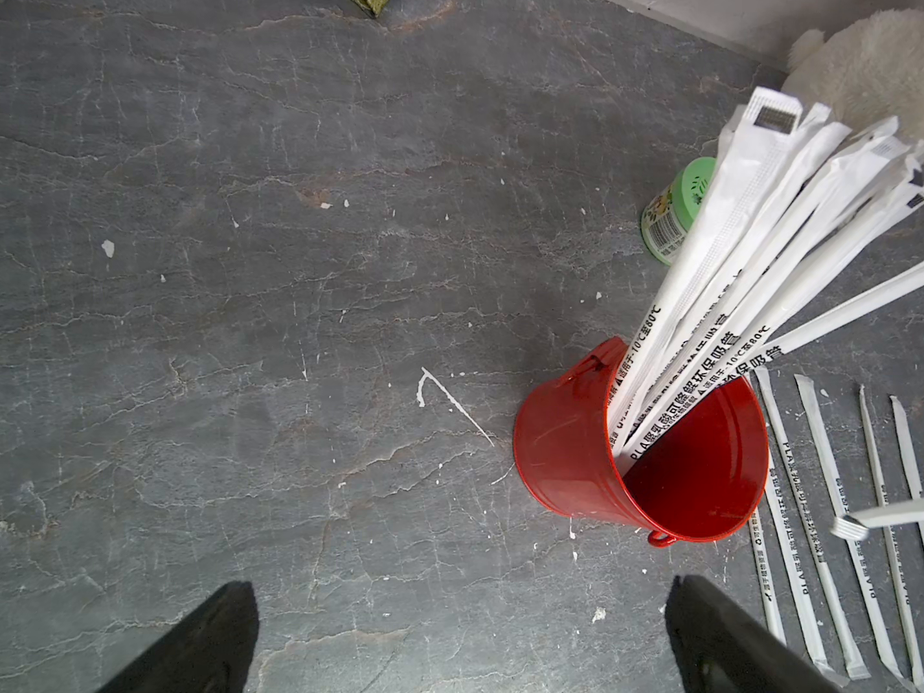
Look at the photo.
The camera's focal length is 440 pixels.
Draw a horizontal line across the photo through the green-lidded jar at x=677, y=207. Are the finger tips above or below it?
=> below
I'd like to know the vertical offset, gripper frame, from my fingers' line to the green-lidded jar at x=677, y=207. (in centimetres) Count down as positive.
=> -3.7
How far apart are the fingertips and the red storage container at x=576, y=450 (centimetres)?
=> 13.8
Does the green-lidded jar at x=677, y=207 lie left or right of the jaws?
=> right
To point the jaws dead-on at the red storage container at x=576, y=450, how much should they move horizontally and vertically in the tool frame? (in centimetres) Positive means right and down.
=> [5.7, 4.9]
